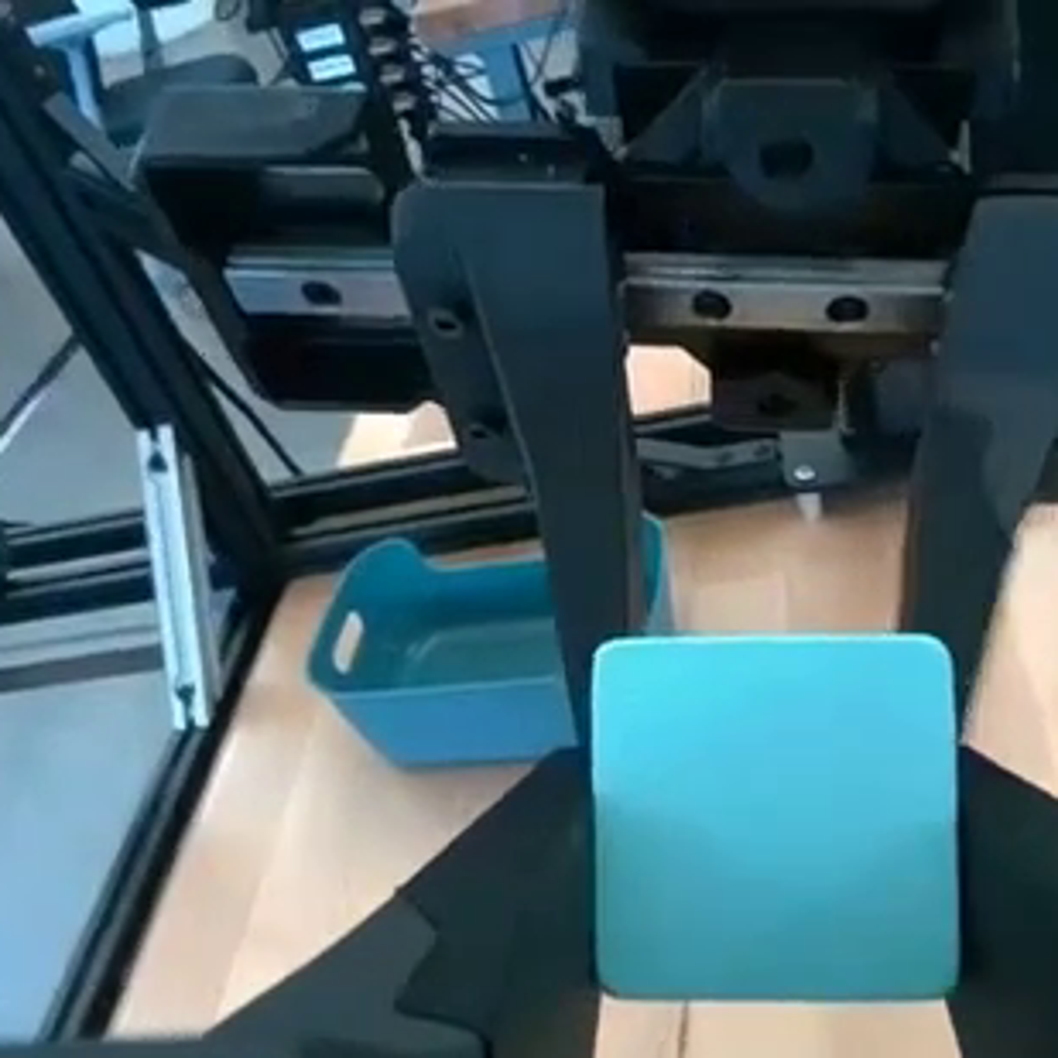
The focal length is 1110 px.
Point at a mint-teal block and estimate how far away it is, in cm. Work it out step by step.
Pixel: (772, 737)
Edge pixels: (775, 638), (775, 998)
Size in pixels = 998 − 638 = 360 px
Real size ≈ 3.0 cm
Depth = focal length × real size ÷ size in pixels = 1110 × 3.0 ÷ 360 = 9.2 cm
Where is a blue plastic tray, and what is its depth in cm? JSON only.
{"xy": [429, 618], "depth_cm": 53.4}
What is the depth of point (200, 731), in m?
0.54
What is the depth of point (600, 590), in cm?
15.7
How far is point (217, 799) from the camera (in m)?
0.51
